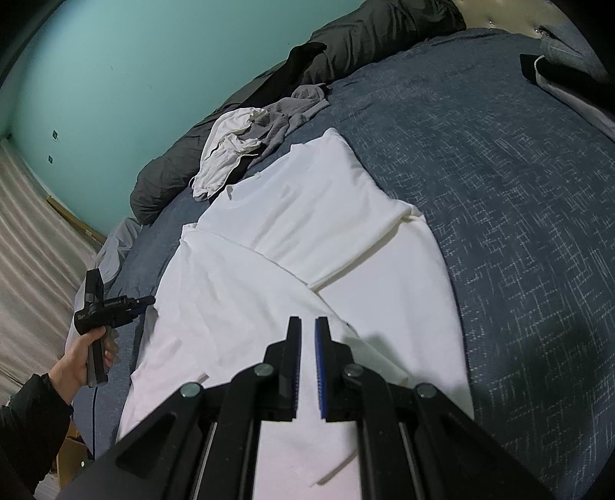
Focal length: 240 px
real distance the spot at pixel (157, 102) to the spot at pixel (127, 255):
34 in.
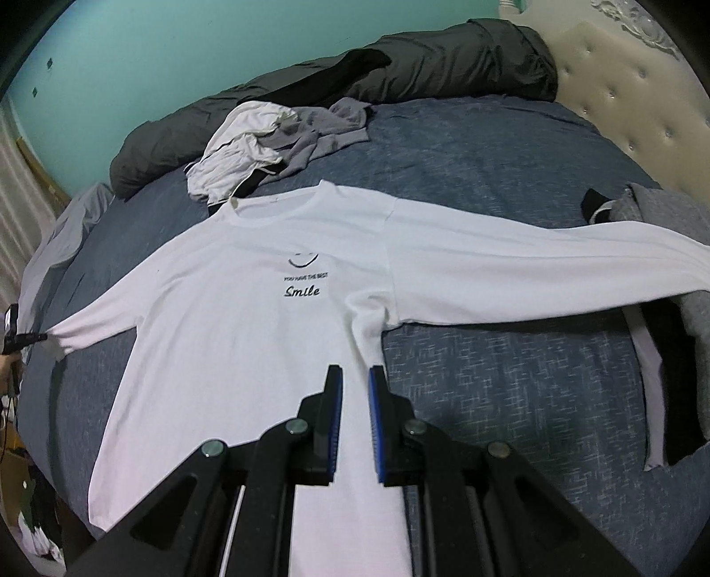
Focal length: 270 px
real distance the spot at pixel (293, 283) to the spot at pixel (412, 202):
8 in.
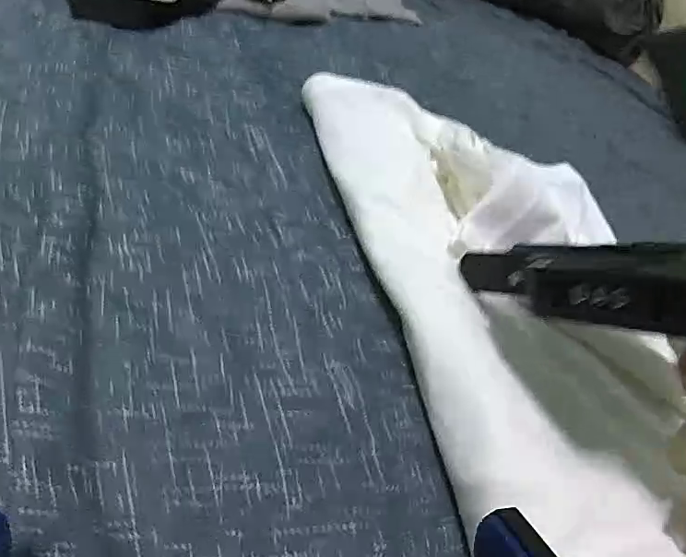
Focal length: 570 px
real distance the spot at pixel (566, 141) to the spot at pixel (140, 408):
21 in.
